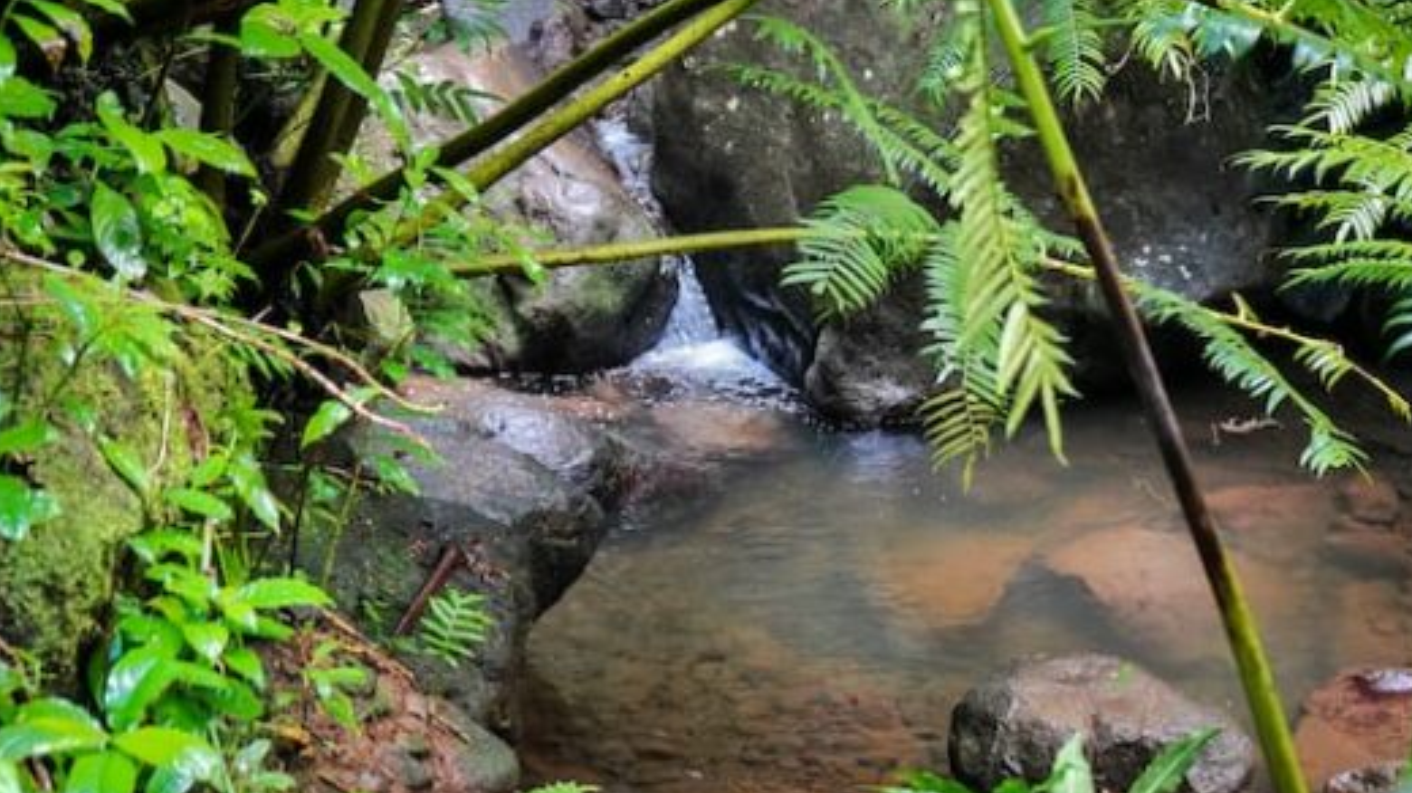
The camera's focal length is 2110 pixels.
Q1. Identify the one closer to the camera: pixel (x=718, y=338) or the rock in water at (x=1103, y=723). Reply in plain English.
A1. Between pixel (x=718, y=338) and the rock in water at (x=1103, y=723), the one more in the foreground is the rock in water at (x=1103, y=723).

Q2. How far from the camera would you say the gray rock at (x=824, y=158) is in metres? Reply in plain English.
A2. The range from the camera to the gray rock at (x=824, y=158) is 5.05 m.

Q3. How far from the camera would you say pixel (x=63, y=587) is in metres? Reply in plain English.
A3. Looking through the camera, pixel (x=63, y=587) is about 1.84 m away.

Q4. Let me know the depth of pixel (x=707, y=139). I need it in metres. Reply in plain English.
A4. The distance from the camera to pixel (x=707, y=139) is 5.28 m.

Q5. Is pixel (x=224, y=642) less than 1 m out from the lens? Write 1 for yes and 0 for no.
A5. 0

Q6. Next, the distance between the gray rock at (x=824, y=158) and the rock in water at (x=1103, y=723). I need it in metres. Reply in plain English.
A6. The straight-line distance between the gray rock at (x=824, y=158) and the rock in water at (x=1103, y=723) is 2.12 m.

